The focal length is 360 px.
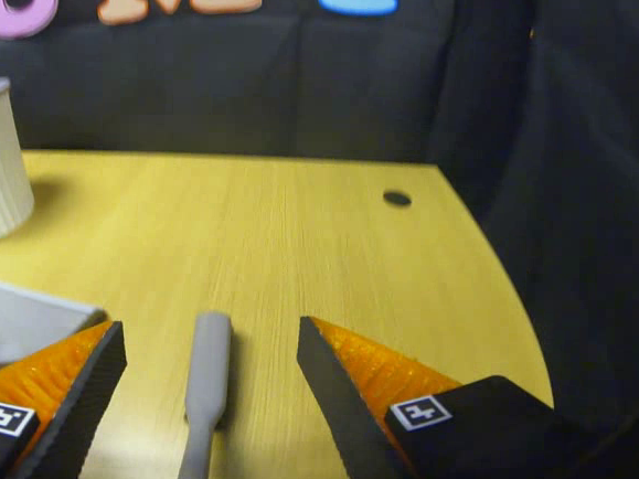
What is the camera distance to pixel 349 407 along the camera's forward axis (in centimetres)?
10.2

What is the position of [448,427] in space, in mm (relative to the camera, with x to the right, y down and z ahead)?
(37, 52, 76)

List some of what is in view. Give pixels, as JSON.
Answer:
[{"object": "broom", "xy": [204, 397]}]

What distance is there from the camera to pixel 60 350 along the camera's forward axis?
9.8 cm

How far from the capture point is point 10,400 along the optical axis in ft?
0.206

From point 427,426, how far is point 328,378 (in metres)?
0.053

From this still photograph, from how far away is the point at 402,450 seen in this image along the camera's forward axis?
7.1 centimetres

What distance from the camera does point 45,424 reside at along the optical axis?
2.36 inches

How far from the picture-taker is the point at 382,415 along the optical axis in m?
0.088

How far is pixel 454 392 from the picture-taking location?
0.298ft

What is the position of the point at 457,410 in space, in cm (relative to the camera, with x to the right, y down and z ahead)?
(4.1, 5.1, 8.3)

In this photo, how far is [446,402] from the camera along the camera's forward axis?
0.086 metres
